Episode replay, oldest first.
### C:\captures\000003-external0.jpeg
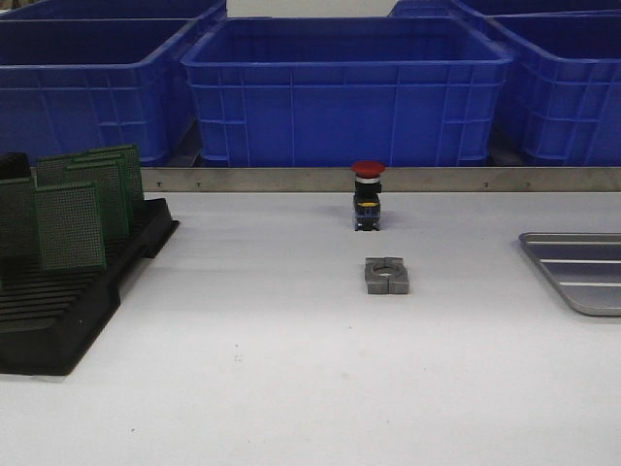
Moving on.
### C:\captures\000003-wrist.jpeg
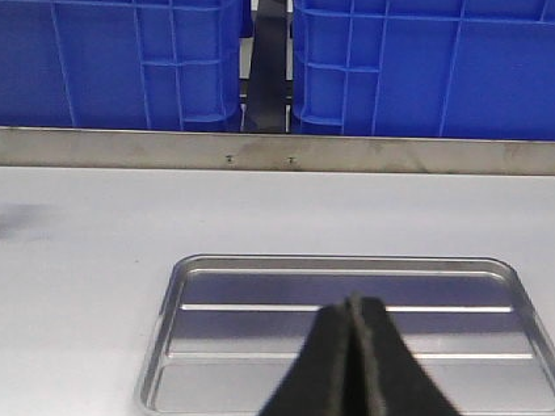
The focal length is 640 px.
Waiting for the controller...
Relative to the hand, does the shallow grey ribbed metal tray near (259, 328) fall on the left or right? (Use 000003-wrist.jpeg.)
left
